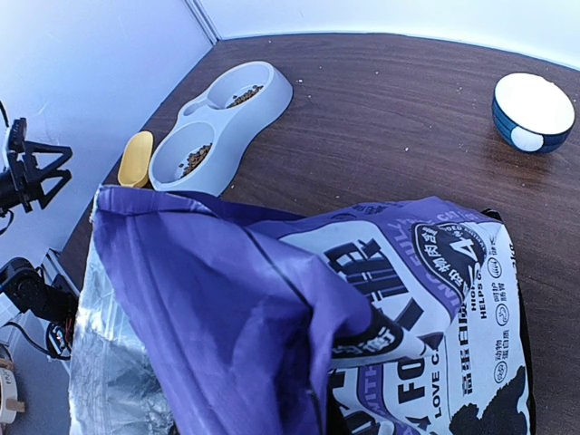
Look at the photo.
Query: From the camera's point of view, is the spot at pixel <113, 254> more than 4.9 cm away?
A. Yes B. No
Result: A. Yes
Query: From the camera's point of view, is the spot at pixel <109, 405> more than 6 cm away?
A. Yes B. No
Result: A. Yes
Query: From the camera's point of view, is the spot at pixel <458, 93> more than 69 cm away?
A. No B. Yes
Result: A. No
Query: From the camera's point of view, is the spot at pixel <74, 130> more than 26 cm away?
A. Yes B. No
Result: A. Yes
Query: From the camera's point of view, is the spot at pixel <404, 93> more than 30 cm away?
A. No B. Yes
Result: B. Yes
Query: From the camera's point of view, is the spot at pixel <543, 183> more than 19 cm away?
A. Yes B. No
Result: A. Yes
